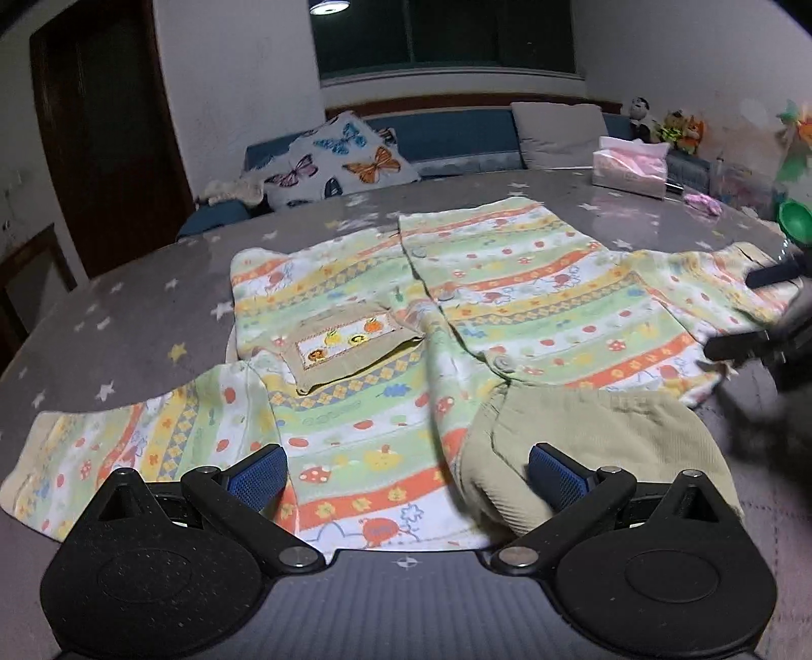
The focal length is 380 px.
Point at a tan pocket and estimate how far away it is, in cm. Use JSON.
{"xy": [334, 344], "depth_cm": 24.6}
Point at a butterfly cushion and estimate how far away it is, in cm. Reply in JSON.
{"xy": [342, 157], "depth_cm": 139.6}
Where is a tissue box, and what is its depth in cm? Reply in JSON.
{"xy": [627, 166], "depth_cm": 45.3}
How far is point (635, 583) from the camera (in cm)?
4.3
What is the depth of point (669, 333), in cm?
20.6
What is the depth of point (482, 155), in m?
1.746
